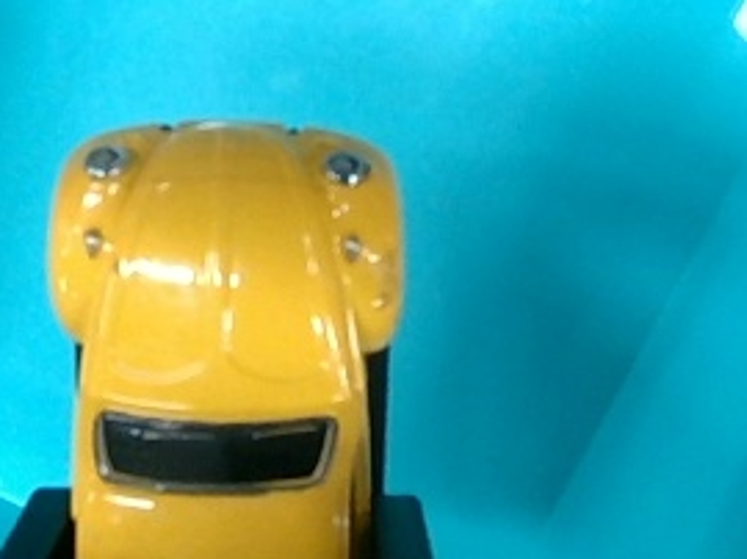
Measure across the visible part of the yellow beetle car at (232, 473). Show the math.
Physical size ≈ 3.9 cm
Endpoints: (76, 473), (374, 473)
Apparent size = 374 − 76 = 298 px
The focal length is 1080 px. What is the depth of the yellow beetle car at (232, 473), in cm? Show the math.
Distance = focal length × physical size / apparent size = 1080 × 3.9 / 298 = 14.1 cm
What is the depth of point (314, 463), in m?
0.134
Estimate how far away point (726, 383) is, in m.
0.272
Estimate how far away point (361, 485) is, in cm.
14.0
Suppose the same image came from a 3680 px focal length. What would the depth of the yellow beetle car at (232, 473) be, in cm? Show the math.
Distance = focal length × physical size / apparent size = 3680 × 3.9 / 298 = 48.2 cm
